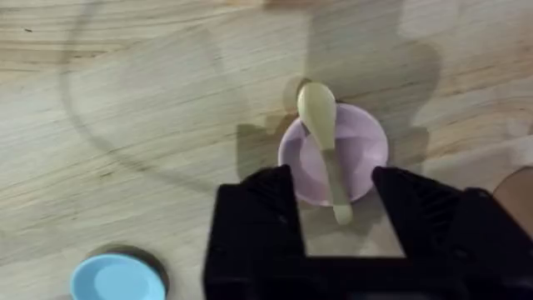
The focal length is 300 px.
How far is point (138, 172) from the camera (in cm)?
23.3
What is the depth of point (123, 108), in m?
0.216
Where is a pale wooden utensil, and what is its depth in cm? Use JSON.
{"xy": [317, 105], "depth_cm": 19.9}
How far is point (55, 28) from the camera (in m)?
0.196
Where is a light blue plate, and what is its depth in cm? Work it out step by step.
Position in the image: (112, 277)
Opposite edges: (72, 276), (158, 276)
Size in pixels = 158 − 72 = 86 px
Physical size ≈ 7.2 cm
Distance = focal length × physical size ÷ size in pixels = 300 × 7.2 ÷ 86 = 25.1 cm
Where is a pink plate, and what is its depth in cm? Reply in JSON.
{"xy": [361, 146], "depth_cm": 22.2}
